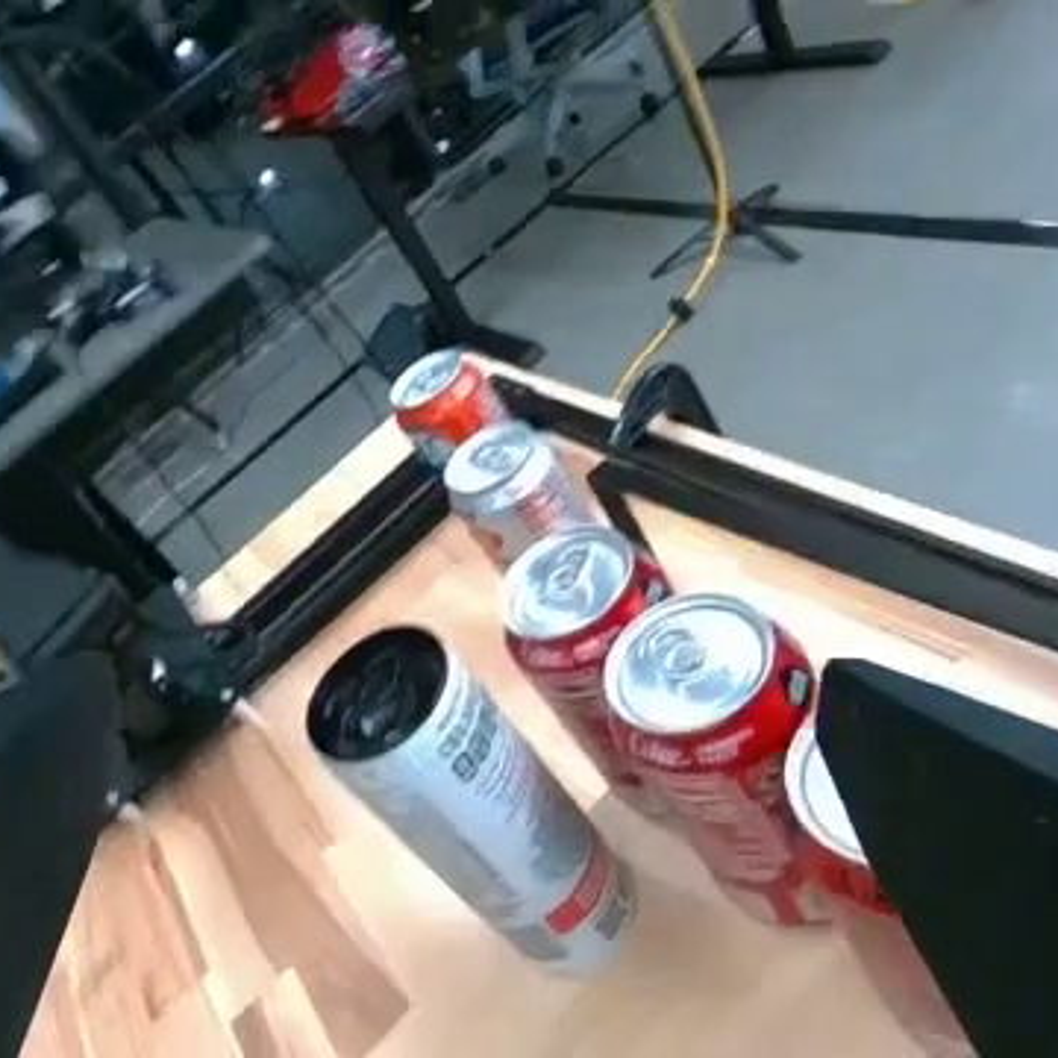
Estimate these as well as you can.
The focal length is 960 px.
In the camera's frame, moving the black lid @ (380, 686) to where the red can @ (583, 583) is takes 7.3 cm right, 3.2 cm up and 3.1 cm forward.
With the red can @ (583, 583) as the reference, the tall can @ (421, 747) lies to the left in the picture.
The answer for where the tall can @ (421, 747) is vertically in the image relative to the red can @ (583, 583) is down.
